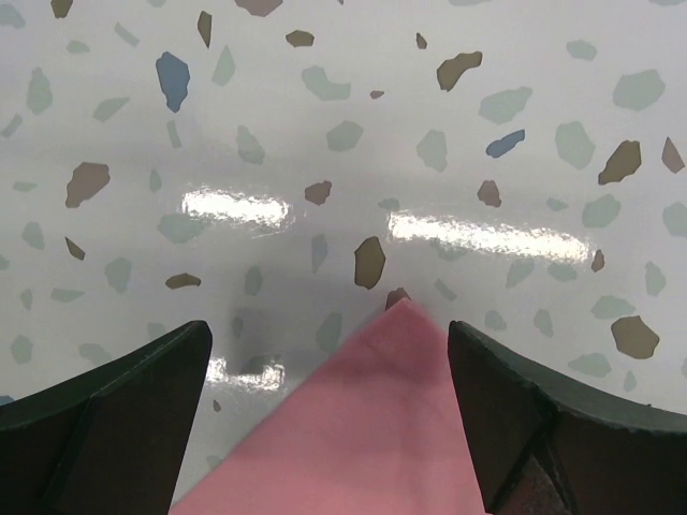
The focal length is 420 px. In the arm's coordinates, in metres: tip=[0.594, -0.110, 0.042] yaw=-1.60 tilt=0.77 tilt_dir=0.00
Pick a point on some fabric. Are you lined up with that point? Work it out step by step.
Fabric: at (366, 439)
Going straight down, the gripper lands at: (330, 317)
Error right in the picture ≈ 0.015 m
Error up in the picture ≈ -0.052 m
Picture right, in the arm's axes = (cos(yaw), sin(yaw)) = (cos(-1.60), sin(-1.60)) = (-0.029, -1.000)
Picture up, in the arm's axes = (-sin(yaw), cos(yaw)) = (1.000, -0.029)
Move = error right * picture right + error up * picture up = 0.015 * (-0.029, -1.000) + (-0.052) * (1.000, -0.029) = (-0.052, -0.013) m
Goal = tip + move = (0.594, -0.110) + (-0.052, -0.013) = (0.542, -0.123) m
Distance to move = sqrt((-0.052)^2 + (-0.013)^2) = 0.054 m
Lined up (within 0.02 m)? 0.054 >= 0.02, so no
